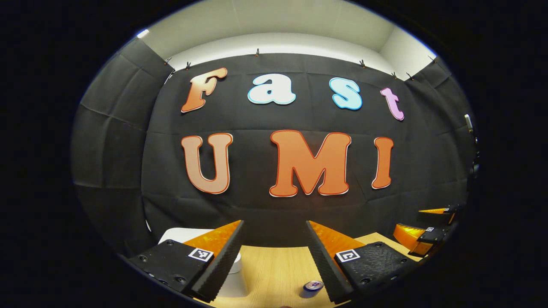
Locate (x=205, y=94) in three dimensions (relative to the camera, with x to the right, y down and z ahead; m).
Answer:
(-0.384, -0.394, 0.626)

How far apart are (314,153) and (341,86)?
47.3cm

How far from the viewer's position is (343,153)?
0.552 metres

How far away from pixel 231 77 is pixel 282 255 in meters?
1.145

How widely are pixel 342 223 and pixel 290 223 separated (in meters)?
0.274

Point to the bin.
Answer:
[233,280]

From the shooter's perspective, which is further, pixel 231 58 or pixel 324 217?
pixel 231 58

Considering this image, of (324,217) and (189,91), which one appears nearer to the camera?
(324,217)

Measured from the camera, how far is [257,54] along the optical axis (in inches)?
25.12

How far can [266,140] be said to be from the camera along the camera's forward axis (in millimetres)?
586

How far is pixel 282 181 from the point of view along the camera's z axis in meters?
0.560

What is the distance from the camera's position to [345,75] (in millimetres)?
612

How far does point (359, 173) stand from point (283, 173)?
0.369 m

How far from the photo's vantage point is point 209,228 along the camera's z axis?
575 mm

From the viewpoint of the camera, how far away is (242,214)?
572 millimetres

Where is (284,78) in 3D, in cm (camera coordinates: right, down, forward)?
(5.5, -47.0, 62.0)

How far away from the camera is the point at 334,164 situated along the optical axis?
21.65 inches
